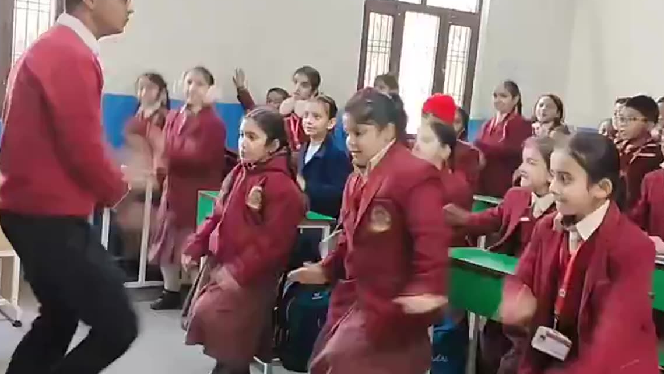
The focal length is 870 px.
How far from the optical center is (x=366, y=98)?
252 cm

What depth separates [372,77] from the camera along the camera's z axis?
23.3 ft

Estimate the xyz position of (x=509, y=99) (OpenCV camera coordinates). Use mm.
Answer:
(1239, -609, 6078)

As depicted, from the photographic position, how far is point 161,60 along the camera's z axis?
18.8ft

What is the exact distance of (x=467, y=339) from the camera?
345 cm

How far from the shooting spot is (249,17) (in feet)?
20.1

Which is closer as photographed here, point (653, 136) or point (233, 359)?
point (233, 359)

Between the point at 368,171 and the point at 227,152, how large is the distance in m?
2.56

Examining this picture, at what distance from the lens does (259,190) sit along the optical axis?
11.1ft

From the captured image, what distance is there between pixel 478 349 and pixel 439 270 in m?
1.25

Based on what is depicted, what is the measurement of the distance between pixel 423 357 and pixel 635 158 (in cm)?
239

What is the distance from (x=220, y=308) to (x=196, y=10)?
2.98 meters

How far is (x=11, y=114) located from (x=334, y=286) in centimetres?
109

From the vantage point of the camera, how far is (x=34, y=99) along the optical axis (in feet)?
7.21

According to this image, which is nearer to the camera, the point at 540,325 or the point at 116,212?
the point at 540,325

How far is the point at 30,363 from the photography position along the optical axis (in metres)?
2.43

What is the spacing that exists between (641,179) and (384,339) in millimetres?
2460

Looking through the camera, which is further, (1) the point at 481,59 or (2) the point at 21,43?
(1) the point at 481,59

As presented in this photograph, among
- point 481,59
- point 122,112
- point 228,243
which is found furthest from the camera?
point 481,59

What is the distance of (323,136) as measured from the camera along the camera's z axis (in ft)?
14.1

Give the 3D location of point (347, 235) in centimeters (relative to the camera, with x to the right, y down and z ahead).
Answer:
(5, 14, 258)

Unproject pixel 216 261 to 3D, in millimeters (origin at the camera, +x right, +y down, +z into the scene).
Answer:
(-465, 301, 3525)

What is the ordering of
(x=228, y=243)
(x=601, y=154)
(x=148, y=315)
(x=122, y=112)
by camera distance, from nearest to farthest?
1. (x=601, y=154)
2. (x=228, y=243)
3. (x=148, y=315)
4. (x=122, y=112)
